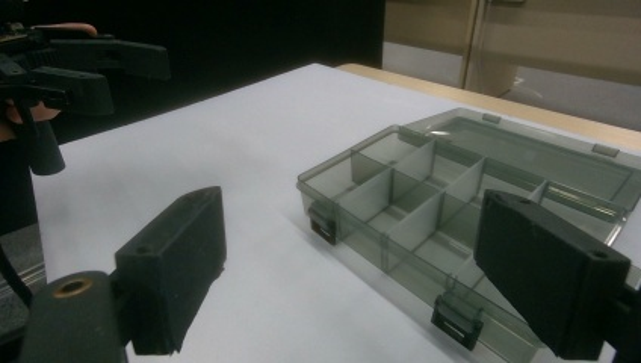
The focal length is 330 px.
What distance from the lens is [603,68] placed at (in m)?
1.304

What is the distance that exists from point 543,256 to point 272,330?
184mm

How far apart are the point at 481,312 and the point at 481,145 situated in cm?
23.7

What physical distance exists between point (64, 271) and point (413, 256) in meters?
0.277

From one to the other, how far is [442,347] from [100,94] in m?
0.257

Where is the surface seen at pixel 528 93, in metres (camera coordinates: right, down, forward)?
(1.322, -0.561, 2.070)

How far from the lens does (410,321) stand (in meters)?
0.209

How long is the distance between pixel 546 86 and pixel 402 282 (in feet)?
7.996

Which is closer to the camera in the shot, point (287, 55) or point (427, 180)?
point (427, 180)

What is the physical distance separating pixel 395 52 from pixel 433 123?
2297 mm

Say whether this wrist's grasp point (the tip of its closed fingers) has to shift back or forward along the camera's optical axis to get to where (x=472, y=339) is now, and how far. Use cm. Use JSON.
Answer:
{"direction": "forward", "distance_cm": 6.9}

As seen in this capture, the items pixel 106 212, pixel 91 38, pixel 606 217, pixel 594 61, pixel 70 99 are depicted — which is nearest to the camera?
pixel 70 99

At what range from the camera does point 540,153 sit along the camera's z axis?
34.2cm

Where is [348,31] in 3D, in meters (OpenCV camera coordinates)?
(0.114, -0.598, 1.303)

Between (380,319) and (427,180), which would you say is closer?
(380,319)

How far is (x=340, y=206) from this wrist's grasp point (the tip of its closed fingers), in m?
0.136

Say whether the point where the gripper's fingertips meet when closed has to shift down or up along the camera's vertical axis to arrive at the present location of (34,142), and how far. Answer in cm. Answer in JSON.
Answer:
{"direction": "up", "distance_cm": 3.9}

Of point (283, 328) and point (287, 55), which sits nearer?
point (283, 328)

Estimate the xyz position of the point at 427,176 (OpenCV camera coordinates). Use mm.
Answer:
(106, -5, 325)

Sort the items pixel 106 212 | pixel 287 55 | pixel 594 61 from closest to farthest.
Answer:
pixel 106 212 < pixel 287 55 < pixel 594 61

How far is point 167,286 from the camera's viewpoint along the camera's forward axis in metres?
0.058

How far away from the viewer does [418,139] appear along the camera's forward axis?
324 millimetres

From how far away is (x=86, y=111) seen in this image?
8.05 inches

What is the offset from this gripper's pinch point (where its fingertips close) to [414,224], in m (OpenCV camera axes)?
(0.059, 0.024, 0.123)

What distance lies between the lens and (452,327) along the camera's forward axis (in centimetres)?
18.9

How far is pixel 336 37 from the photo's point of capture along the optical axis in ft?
4.174

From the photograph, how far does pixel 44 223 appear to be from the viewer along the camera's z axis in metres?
0.322
